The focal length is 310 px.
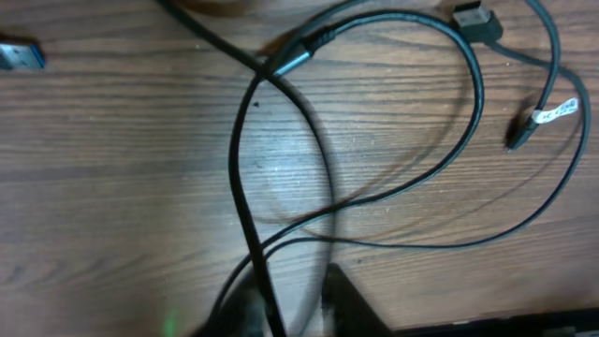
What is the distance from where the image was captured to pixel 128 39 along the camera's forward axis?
0.14 m

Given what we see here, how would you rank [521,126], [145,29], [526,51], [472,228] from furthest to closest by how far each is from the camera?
1. [472,228]
2. [521,126]
3. [526,51]
4. [145,29]

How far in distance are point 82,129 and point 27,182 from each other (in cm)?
5.9

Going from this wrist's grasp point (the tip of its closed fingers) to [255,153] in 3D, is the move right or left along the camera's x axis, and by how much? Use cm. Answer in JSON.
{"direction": "left", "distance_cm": 2.7}

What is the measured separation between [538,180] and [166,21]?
0.917 feet

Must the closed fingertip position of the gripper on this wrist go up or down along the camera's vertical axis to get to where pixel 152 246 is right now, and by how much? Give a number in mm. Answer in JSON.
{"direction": "down", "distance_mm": 27}

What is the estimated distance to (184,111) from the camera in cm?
16.9

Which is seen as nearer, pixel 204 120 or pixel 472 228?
pixel 204 120

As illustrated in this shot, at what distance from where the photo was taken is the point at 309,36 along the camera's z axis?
5.88 inches

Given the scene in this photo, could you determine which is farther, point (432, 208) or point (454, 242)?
point (454, 242)

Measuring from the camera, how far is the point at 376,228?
0.834 ft

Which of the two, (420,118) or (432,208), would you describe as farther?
(432,208)

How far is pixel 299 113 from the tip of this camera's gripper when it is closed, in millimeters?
106

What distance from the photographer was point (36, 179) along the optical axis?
187 mm

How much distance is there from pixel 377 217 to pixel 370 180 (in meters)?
0.04

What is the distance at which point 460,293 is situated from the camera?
1.134 feet

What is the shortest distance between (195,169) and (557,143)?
253 mm

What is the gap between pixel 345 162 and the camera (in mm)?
204

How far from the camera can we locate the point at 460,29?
154 millimetres

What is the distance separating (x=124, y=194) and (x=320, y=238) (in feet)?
0.49

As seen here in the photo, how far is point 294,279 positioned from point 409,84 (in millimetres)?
204

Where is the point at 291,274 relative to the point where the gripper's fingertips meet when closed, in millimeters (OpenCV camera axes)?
(-7, 65, 188)

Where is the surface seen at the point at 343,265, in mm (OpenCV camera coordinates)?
(41, 90, 283)

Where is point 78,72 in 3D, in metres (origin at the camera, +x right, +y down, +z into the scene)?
(-0.111, -0.048, 0.150)

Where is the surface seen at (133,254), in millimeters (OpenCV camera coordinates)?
(-133, 68, 241)

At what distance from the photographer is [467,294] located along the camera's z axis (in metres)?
0.35

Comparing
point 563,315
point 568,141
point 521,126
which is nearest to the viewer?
point 521,126
